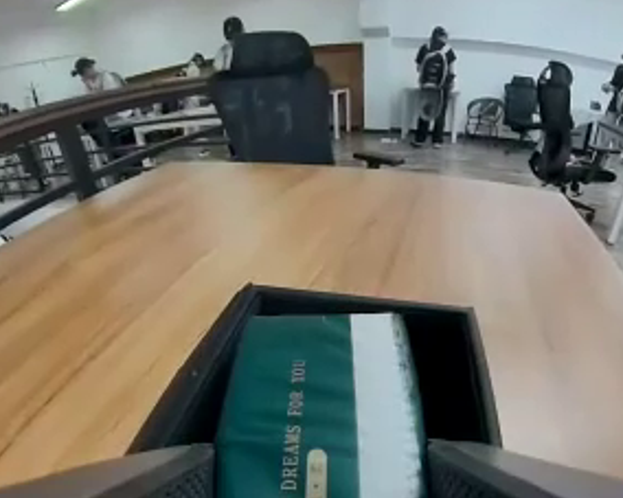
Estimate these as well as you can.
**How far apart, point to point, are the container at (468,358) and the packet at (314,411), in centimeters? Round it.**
8 centimeters

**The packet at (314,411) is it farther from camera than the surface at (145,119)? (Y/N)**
N

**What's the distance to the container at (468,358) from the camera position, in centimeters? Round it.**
13 centimeters

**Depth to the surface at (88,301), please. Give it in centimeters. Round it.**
33 centimeters

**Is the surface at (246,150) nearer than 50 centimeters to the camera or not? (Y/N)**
N

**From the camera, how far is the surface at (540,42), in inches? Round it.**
144 inches

